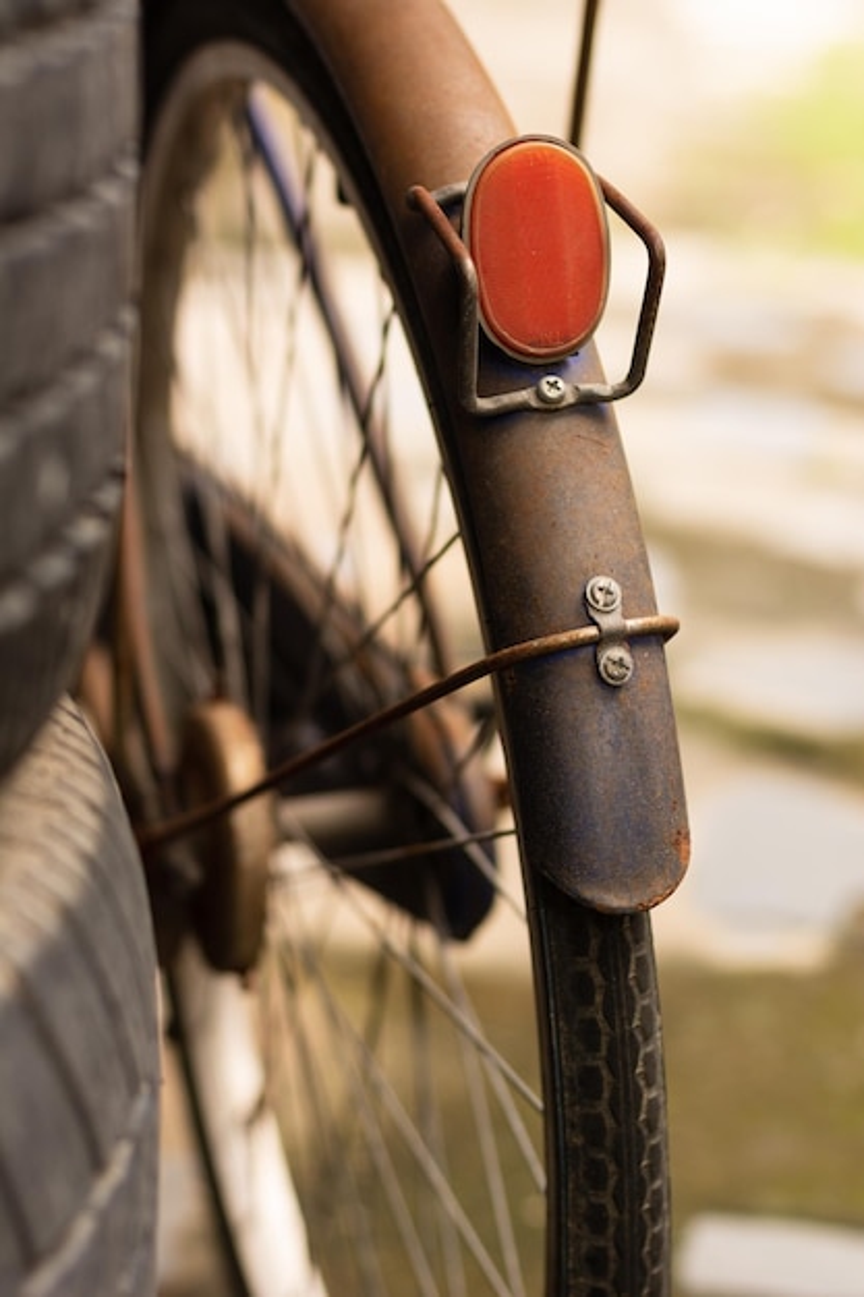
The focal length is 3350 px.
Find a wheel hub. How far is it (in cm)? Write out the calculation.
Pixel: (228, 833)
Opposite edges: (220, 701), (237, 970)
Span in pixels = √((237 - 220)² + (970 - 701)²) = 270 px
Real span ≈ 11.2 cm
Depth = focal length × real span / span in pixels = 3350 × 11.2 / 270 = 139.0 cm
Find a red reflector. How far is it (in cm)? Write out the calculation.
Pixel: (537, 247)
Opposite edges: (529, 137), (545, 359)
Span in pixels = √((545 - 529)² + (359 - 137)²) = 223 px
Real span ≈ 7.1 cm
Depth = focal length × real span / span in pixels = 3350 × 7.1 / 223 = 106.7 cm
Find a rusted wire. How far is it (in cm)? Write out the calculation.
Pixel: (390, 717)
Opposite edges: (137, 838), (672, 618)
Span in pixels = √((672 - 137)² + (838 - 618)²) = 578 px
Real span ≈ 19.5 cm
Depth = focal length × real span / span in pixels = 3350 × 19.5 / 578 = 113.0 cm
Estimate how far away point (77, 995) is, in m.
0.941
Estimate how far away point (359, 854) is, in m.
1.453
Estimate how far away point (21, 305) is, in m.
0.891
